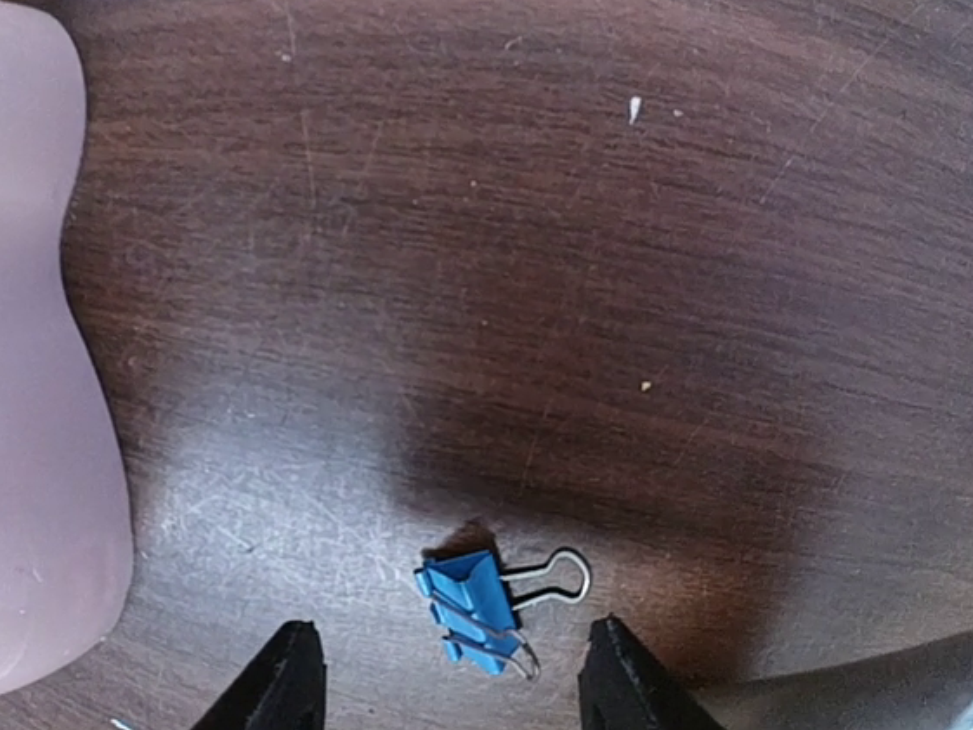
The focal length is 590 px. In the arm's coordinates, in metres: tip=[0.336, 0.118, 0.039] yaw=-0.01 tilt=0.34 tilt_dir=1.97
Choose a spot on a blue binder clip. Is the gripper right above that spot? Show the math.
Blue binder clip: at (474, 606)
Where the gripper would land: (467, 585)
Offset right in the picture ≈ 0.002 m
Offset up in the picture ≈ -0.005 m
Picture right, in the arm's axes = (cos(yaw), sin(yaw)) = (cos(-0.01), sin(-0.01)) = (1.000, -0.010)
Picture up, in the arm's axes = (-sin(yaw), cos(yaw)) = (0.010, 1.000)
Move = offset right · picture right + offset up · picture up = 0.002 · (1.000, -0.010) + (-0.005) · (0.010, 1.000) = (0.002, -0.005) m
Target = tip + move = (0.336, 0.118) + (0.002, -0.005) = (0.338, 0.113) m
Distance to move = √(0.002² + (-0.005)²) = 0.005 m
Lined up (within 0.02 m)? 0.005 < 0.02, so yes
